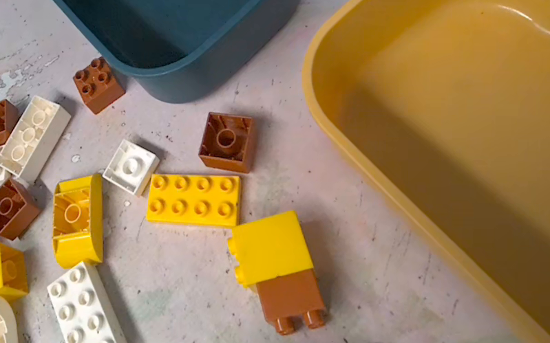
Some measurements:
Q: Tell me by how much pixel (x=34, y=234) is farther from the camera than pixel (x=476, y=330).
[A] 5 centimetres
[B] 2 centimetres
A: A
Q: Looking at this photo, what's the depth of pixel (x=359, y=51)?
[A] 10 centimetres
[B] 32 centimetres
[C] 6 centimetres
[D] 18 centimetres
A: B
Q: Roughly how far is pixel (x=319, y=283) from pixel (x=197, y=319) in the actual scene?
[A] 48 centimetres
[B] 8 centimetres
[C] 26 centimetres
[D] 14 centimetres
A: B
